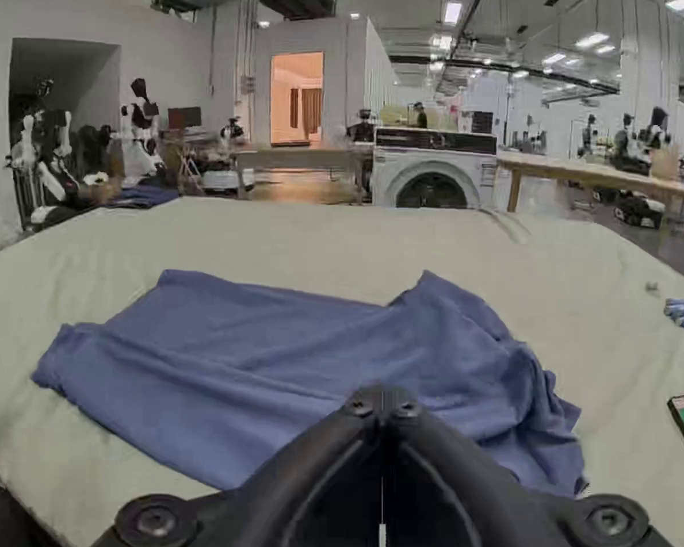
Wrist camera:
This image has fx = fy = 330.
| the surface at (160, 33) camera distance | 3.992 m |
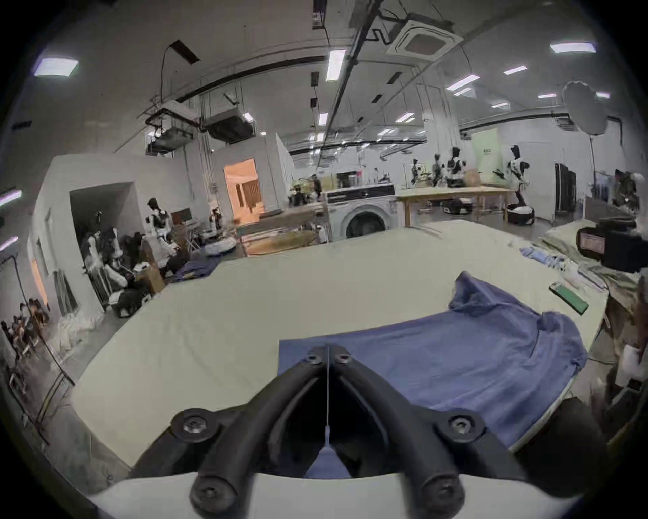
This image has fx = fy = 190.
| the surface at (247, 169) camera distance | 5.613 m |
